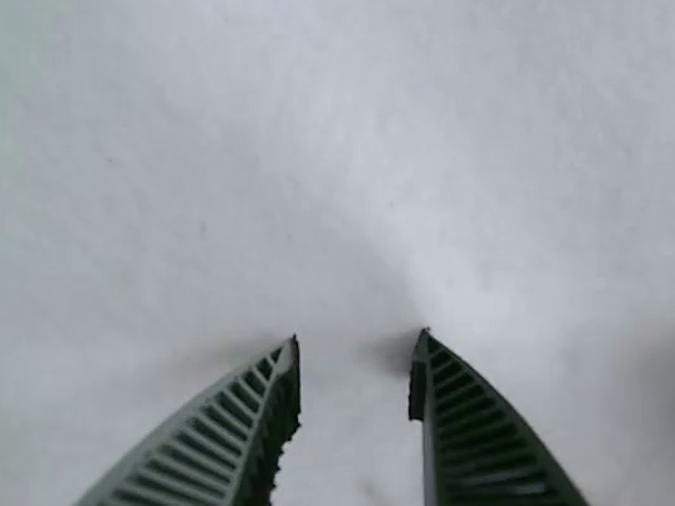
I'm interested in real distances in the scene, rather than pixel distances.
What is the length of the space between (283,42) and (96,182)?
0.050 m

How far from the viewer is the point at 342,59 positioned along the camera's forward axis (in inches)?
4.69

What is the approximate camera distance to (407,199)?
12.3 centimetres

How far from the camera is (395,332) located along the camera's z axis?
0.417 ft

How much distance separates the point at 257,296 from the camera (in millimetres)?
126

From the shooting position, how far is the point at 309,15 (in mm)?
118

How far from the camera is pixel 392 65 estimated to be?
4.71 inches

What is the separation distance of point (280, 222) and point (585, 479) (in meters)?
0.091

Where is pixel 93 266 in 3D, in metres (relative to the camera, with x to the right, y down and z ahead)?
(-0.054, 0.003, 0.126)

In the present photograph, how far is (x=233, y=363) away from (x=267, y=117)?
5.5 centimetres

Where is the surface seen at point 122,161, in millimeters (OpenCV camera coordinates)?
(-46, -20, 122)

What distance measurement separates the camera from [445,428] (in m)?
0.095

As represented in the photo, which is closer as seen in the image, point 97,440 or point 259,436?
point 259,436

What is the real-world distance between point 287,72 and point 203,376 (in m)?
0.070

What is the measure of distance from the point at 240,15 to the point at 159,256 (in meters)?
0.054

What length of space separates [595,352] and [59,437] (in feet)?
0.409

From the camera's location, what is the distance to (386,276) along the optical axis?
12.6cm

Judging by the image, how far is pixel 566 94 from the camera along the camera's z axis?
0.390ft

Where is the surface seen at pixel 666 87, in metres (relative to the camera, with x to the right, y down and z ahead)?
(0.069, -0.035, 0.120)
